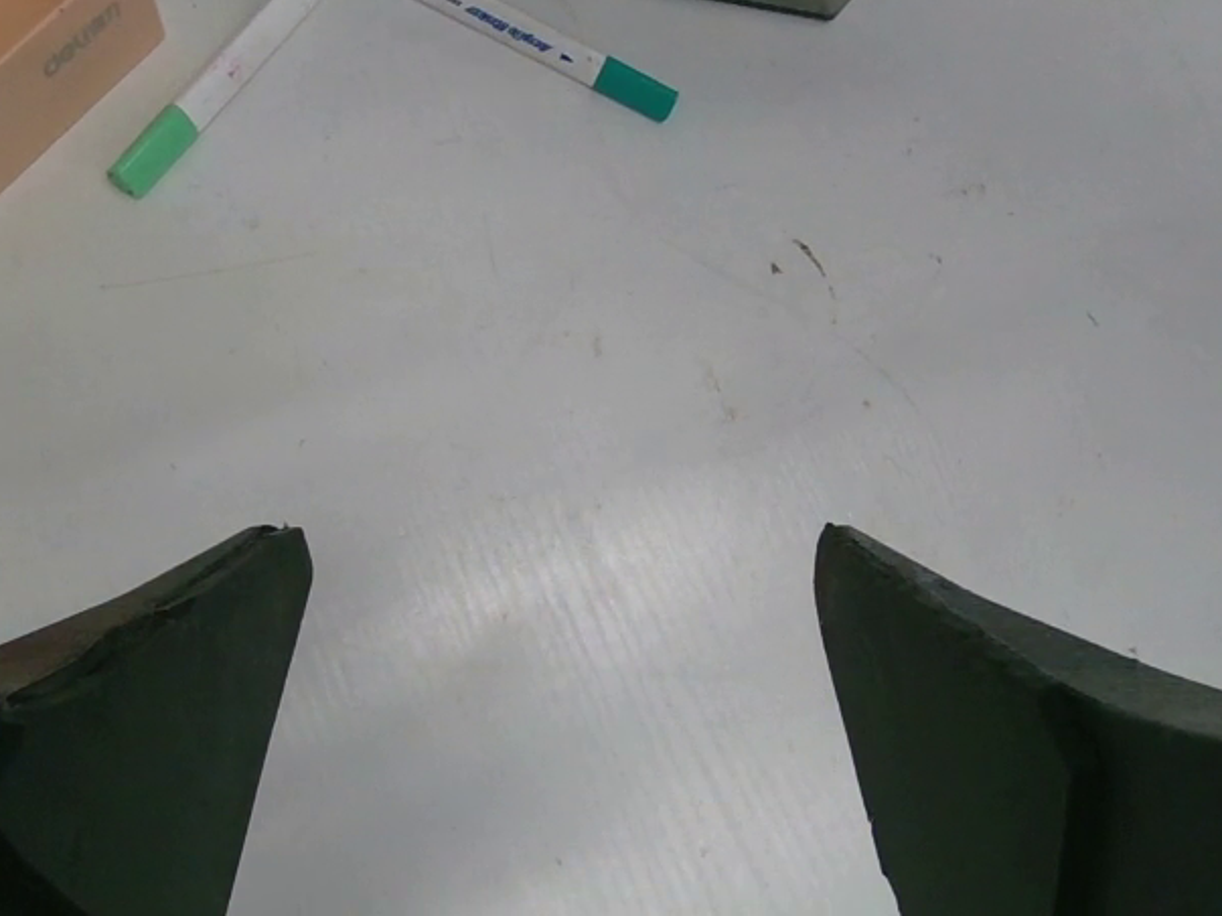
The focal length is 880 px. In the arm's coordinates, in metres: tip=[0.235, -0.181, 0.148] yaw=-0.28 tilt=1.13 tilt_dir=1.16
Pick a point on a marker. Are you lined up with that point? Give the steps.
Marker: pixel (513, 29)
Going straight down, the gripper lands at: (450, 596)
Gap right in the picture ≈ 0.015 m
Gap up in the picture ≈ 0.203 m
Picture right, in the arm's axes = (cos(yaw), sin(yaw)) = (cos(-0.28), sin(-0.28)) = (0.961, -0.276)
Picture up, in the arm's axes = (-sin(yaw), cos(yaw)) = (0.276, 0.961)
Move = gap right · picture right + gap up · picture up = 0.015 · (0.961, -0.276) + 0.203 · (0.276, 0.961) = (0.070, 0.191) m
Target = tip + move = (0.235, -0.181) + (0.070, 0.191) = (0.305, 0.010) m
Distance to move = √(0.070² + 0.191²) = 0.203 m
Lined up (within 0.02 m)? 0.203 ≥ 0.02, so no
